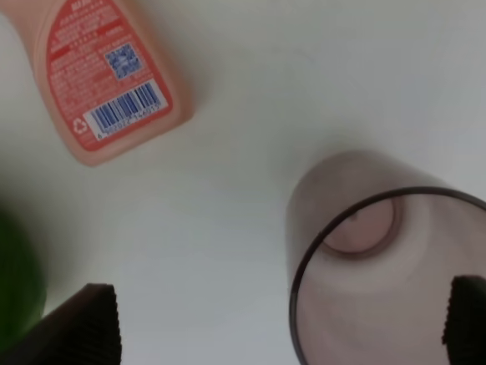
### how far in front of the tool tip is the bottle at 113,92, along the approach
Estimated 83 millimetres.

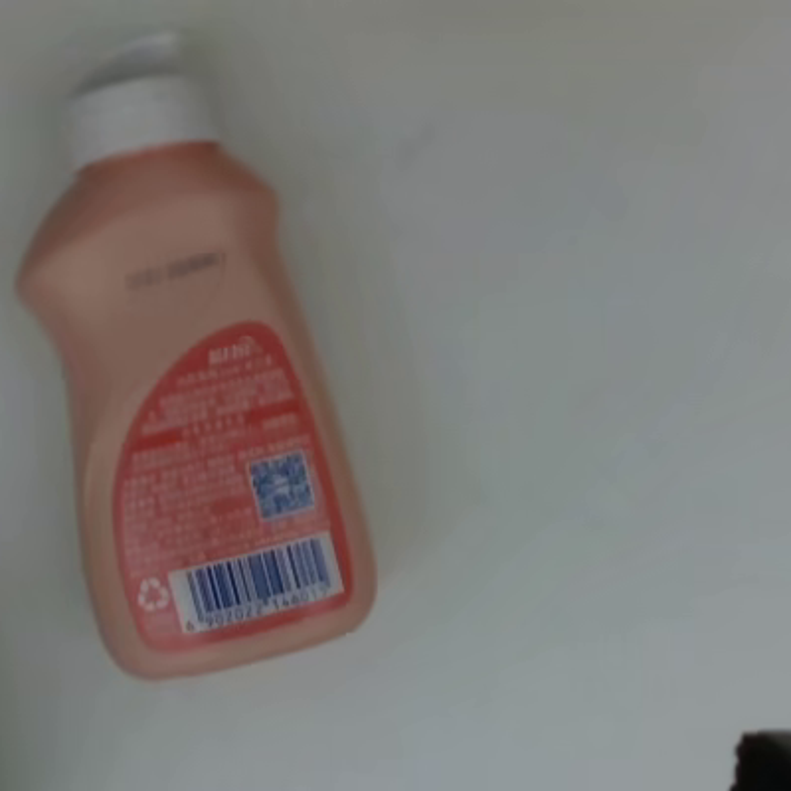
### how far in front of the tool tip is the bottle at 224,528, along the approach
Estimated 90 millimetres.

